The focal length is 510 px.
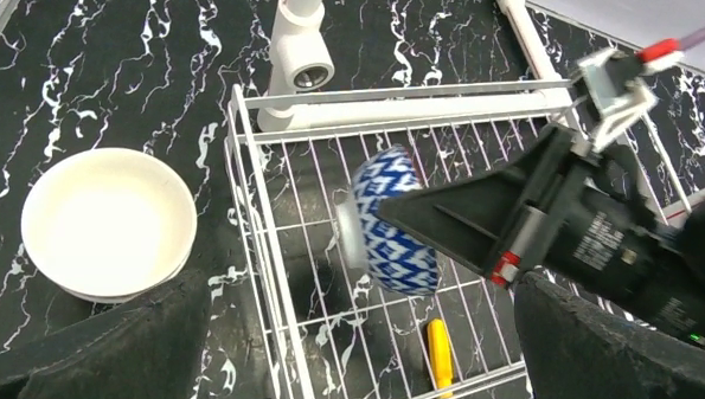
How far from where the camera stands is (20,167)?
0.448m

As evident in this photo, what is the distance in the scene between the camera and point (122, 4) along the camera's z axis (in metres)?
0.542

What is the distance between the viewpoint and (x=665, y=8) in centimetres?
72.4

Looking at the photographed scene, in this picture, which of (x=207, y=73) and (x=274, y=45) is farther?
(x=207, y=73)

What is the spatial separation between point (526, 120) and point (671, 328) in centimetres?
40.3

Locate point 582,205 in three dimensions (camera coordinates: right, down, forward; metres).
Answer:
(0.129, 0.003, 0.283)

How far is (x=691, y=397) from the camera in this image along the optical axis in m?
0.066

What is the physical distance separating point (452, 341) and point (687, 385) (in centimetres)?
42.7

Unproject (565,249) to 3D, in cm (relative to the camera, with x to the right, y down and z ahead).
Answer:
(12.2, 2.8, 28.7)

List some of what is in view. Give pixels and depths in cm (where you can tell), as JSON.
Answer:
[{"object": "rack", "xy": [254, 255]}, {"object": "white bowl", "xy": [109, 224], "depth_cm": 41.9}]

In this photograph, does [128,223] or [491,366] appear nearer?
[128,223]

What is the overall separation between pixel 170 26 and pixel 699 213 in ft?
1.662

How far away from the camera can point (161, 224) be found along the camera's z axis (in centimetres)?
42.8

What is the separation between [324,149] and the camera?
54.1 cm

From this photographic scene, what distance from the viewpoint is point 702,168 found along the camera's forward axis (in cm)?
70.7

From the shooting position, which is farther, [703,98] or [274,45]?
[703,98]

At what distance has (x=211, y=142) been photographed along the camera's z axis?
50.8cm

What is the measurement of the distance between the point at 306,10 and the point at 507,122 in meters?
0.342
